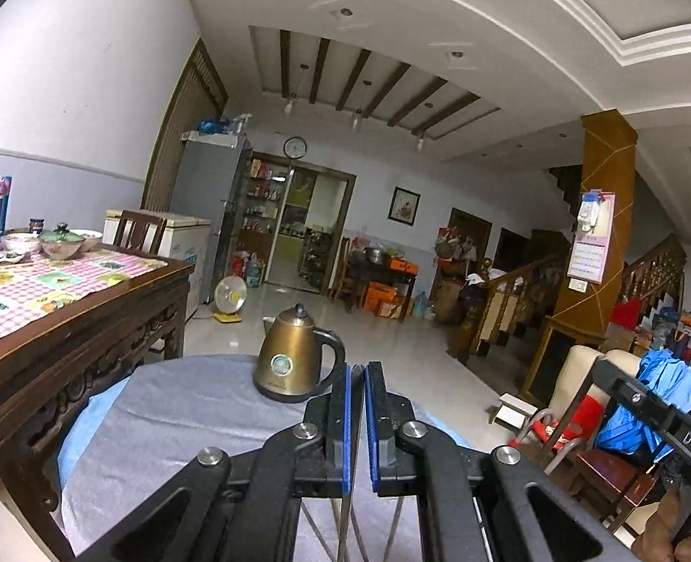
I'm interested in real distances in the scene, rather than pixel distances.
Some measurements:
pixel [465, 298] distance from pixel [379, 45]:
9.0 ft
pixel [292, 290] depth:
15.4 ft
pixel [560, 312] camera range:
6.3 ft
